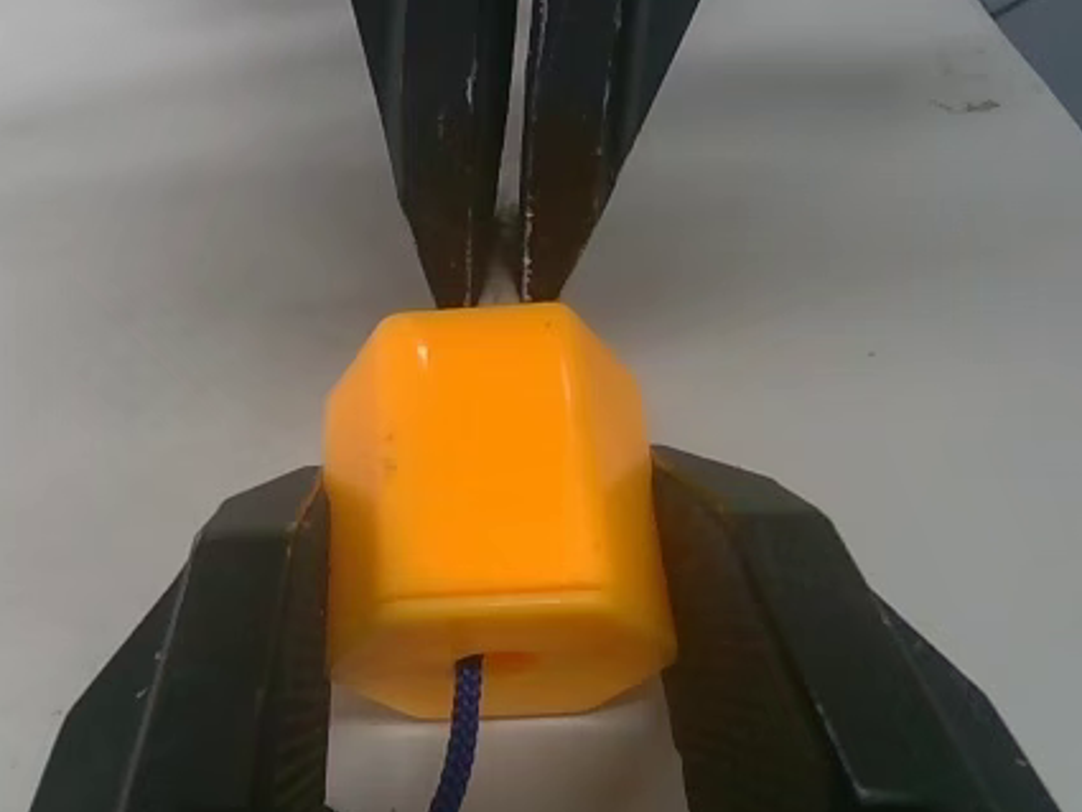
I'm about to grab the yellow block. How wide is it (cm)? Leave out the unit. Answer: 2.8
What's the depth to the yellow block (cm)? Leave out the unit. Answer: 8.2
